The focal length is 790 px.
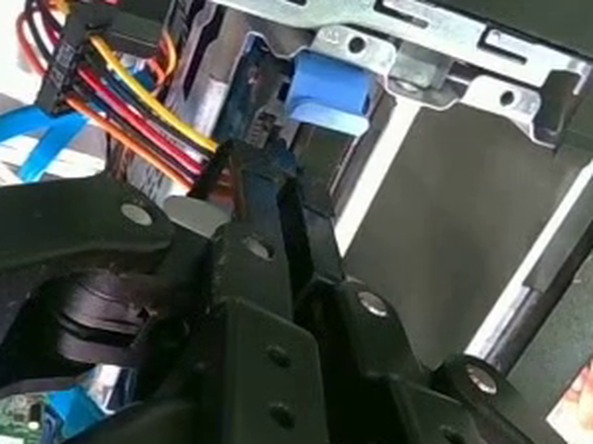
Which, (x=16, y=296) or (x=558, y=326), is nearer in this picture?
(x=16, y=296)

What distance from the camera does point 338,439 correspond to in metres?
0.106

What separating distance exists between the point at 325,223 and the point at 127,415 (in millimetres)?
71

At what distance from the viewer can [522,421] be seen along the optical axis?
11.5 cm

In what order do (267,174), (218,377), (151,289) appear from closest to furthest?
(218,377) < (151,289) < (267,174)

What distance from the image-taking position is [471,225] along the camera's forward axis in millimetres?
233

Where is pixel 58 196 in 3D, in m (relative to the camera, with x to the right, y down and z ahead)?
(-0.032, -0.003, 0.101)

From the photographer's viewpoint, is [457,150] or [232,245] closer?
[232,245]

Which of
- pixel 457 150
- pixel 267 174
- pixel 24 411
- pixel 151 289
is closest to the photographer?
pixel 151 289

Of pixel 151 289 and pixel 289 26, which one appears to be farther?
pixel 289 26

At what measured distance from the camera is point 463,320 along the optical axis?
0.208 metres

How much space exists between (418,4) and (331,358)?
6.7 centimetres

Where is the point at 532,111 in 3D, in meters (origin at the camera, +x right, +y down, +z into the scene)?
(0.050, -0.023, 0.173)

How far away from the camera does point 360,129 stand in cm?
16.4

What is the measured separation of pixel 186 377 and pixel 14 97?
0.247m

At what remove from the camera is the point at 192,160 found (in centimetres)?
16.4

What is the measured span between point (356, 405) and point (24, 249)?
4.8 cm

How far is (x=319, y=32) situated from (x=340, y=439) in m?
0.081

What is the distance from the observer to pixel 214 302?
10.2 centimetres

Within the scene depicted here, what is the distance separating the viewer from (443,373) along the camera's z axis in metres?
0.121

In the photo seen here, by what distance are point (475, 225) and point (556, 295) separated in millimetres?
52

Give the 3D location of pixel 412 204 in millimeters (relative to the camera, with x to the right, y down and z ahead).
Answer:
(39, -6, 279)

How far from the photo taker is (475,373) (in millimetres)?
124
